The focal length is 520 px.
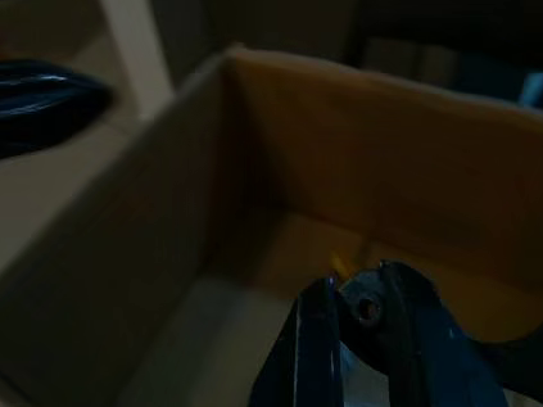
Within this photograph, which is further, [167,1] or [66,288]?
[167,1]

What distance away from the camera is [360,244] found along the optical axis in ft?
1.397

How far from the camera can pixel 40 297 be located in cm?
28.2

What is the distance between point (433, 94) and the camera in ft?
1.009

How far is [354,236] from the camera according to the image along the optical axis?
43.1 centimetres

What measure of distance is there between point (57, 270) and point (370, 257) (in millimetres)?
233

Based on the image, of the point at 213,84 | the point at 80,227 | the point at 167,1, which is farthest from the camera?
the point at 167,1

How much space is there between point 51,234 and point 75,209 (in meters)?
0.018

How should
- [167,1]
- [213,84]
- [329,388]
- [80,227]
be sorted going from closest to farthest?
1. [329,388]
2. [80,227]
3. [213,84]
4. [167,1]

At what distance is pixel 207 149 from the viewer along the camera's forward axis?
15.04 inches

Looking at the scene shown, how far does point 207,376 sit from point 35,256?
156 mm

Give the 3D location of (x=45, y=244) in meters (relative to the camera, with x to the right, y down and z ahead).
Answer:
(-0.115, 0.021, 0.278)

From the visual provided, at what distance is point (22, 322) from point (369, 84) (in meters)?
0.234

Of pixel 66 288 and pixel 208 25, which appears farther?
pixel 208 25

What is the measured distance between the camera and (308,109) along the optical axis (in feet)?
1.161

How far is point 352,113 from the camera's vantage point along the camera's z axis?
1.106 feet

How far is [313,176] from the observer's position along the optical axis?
403mm

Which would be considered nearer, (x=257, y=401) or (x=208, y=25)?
(x=257, y=401)

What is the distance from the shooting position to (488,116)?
0.967 ft

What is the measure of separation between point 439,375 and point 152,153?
28.7 cm

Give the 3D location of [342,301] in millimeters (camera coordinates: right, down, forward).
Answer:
(13, 18, 96)

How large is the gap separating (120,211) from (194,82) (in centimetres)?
10.1

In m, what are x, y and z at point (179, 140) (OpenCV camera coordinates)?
(-0.061, -0.042, 0.353)
